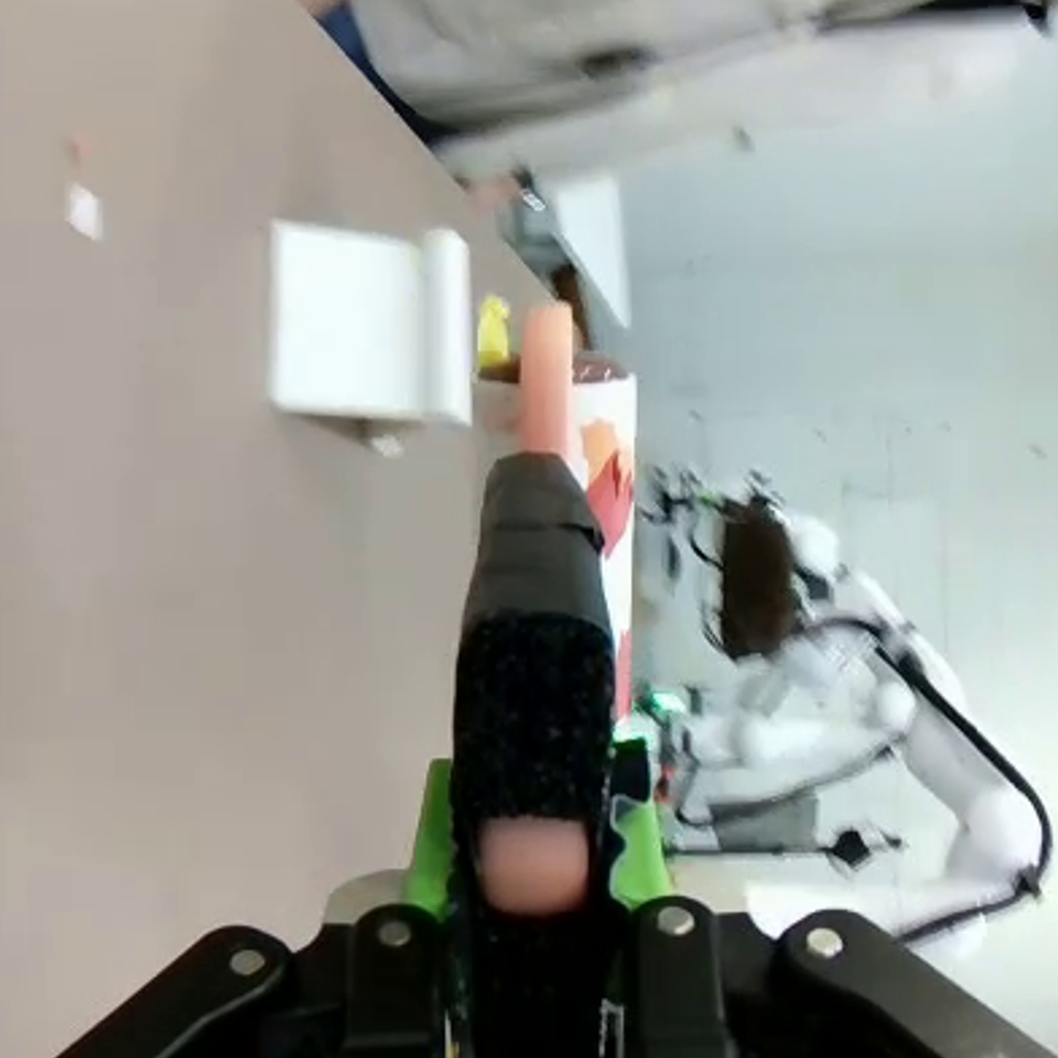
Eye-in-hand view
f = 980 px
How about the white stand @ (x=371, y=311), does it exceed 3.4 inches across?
Yes.

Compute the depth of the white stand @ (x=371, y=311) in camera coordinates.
54.0 centimetres.

